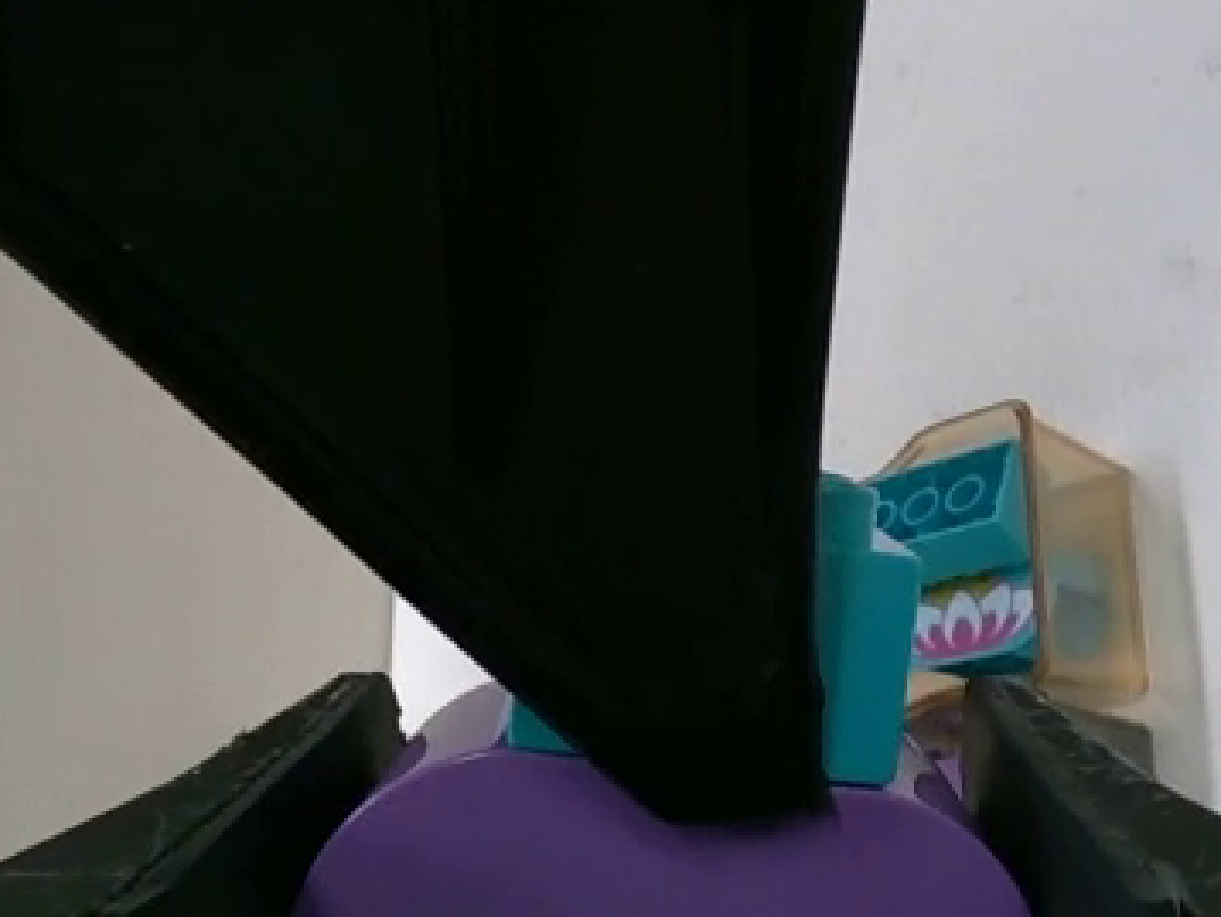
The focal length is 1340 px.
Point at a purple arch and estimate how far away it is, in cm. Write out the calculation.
Location: (496, 857)
Endpoints: (352, 815), (1013, 888)
Size in pixels = sqrt((1013 - 352)**2 + (888 - 815)**2) = 665 px
Real size ~ 5.4 cm
Distance from the camera = focal length * real size / size in pixels = 1340 * 5.4 / 665 = 10.9 cm
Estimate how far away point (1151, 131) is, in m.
0.427
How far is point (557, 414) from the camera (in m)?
0.091
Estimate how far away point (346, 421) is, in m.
0.087
